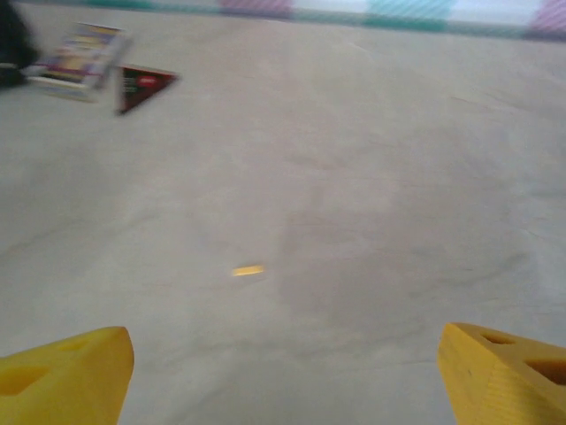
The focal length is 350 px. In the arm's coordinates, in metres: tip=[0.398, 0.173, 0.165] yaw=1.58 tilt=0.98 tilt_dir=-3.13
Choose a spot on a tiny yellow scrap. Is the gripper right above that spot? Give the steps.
Tiny yellow scrap: pixel (248, 271)
Spot straight below the gripper: (287, 384)
Offset right in the image: about -0.027 m
Offset up in the image: about 0.074 m
Image right, in the arm's axes = (cos(yaw), sin(yaw)) = (cos(1.58), sin(1.58)) = (-0.009, 1.000)
Image up, in the arm's axes = (-sin(yaw), cos(yaw)) = (-1.000, -0.009)
Move = offset right * image right + offset up * image up = -0.027 * (-0.009, 1.000) + 0.074 * (-1.000, -0.009) = (-0.074, -0.028) m
Target = tip + move = (0.398, 0.173) + (-0.074, -0.028) = (0.324, 0.145) m
Length of the move = sqrt((-0.074)^2 + (-0.028)^2) = 0.079 m
Lined up (within 0.02 m)? 0.079 >= 0.02, so no
